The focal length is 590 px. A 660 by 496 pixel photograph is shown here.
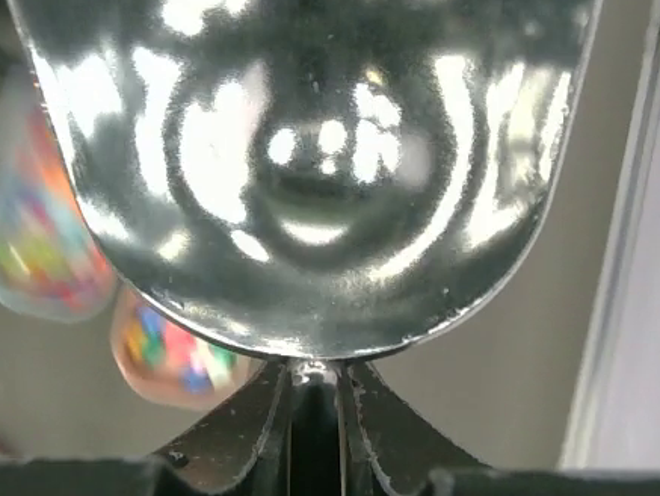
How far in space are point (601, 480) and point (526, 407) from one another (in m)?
0.561

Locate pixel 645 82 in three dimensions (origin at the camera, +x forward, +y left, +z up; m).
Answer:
(0.589, -0.316, 0.165)

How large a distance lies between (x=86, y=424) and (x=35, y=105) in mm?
264

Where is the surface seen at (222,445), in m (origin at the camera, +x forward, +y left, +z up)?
(0.079, 0.014, -0.027)

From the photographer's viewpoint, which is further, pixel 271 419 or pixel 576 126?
pixel 576 126

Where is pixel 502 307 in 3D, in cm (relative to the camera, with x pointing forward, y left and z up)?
(54.9, -16.1, -5.6)

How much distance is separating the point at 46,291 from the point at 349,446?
459 mm

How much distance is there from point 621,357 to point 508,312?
0.410 ft

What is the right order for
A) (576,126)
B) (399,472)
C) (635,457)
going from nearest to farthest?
(399,472)
(635,457)
(576,126)

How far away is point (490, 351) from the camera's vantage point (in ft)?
1.792

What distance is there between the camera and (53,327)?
0.491 m

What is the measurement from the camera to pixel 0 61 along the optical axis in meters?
0.323

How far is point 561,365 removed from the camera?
556 mm

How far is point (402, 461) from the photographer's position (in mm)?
73

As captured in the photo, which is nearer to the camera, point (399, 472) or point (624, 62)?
point (399, 472)

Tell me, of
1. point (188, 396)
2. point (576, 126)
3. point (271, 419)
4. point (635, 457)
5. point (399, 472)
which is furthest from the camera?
point (576, 126)

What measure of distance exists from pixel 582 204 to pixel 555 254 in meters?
0.056

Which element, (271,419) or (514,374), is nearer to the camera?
(271,419)

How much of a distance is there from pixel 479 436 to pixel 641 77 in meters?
0.384

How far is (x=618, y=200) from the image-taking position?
57.5cm

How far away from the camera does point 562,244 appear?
0.561 metres

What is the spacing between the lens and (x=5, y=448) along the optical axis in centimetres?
48.2

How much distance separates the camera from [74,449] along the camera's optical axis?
19.30 inches
